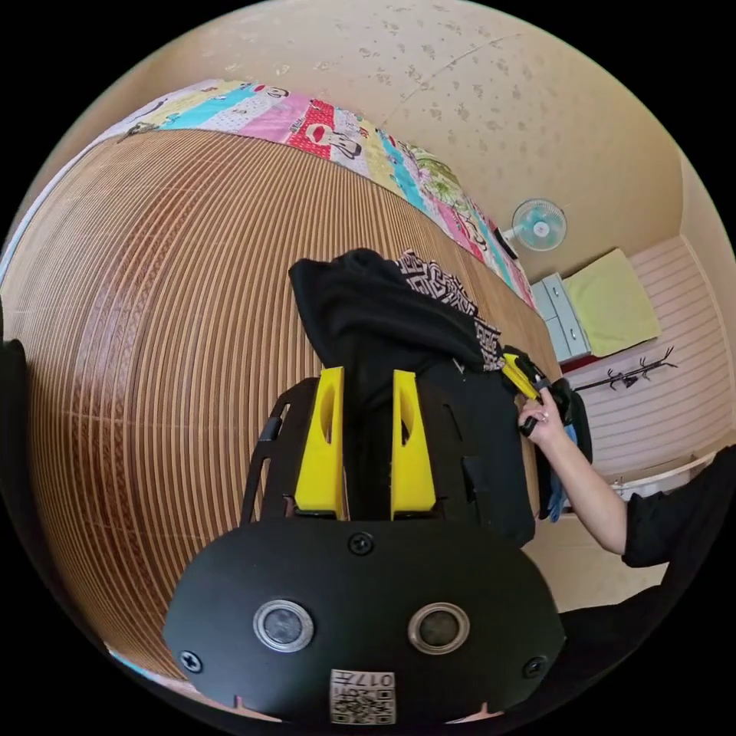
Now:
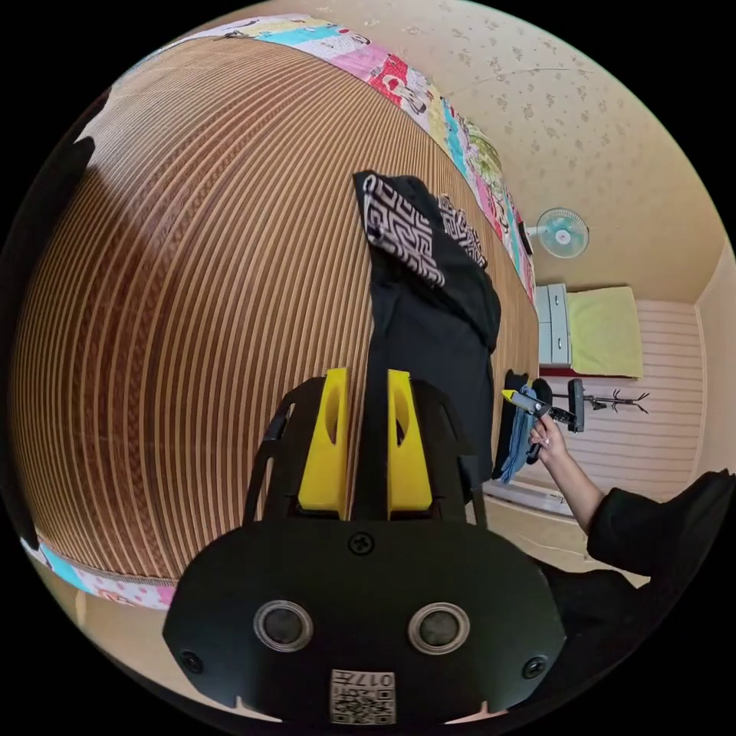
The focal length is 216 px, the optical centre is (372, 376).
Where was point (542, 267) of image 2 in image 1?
[531, 266]
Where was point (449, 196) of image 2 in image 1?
[413, 250]
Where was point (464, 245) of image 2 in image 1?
[447, 302]
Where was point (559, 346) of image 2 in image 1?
[573, 337]
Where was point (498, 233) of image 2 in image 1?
[477, 255]
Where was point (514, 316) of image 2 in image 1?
[521, 338]
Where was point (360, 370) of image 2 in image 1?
hidden
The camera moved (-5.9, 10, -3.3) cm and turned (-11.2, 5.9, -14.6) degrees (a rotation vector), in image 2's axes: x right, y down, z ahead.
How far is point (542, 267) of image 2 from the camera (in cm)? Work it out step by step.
Same point in image 1: (531, 266)
Lens distortion: too large to triangulate
Depth ≈ 158.9 cm
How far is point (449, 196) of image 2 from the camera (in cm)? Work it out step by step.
Same point in image 1: (413, 250)
Lens distortion: too large to triangulate
Depth ≈ 35.9 cm
